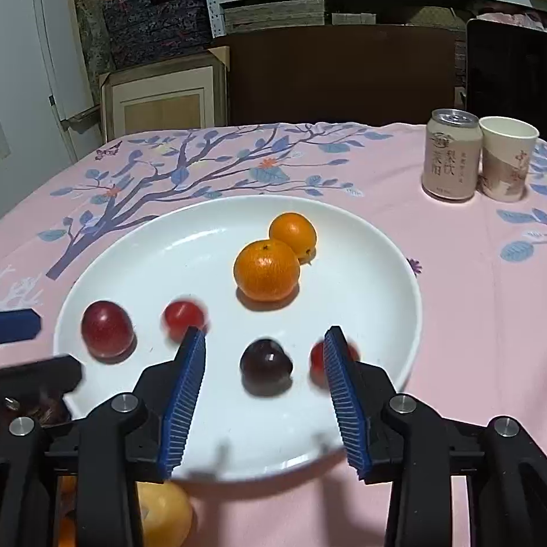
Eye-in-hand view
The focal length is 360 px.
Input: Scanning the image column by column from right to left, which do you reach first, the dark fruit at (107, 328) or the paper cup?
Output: the paper cup
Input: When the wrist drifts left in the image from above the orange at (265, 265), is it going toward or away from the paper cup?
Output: away from
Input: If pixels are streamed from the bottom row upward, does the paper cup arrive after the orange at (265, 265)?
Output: yes
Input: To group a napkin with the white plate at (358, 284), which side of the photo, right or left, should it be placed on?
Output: right
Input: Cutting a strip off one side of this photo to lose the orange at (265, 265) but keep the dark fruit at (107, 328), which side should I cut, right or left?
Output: right
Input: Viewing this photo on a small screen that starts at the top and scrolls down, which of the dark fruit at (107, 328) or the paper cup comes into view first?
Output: the paper cup
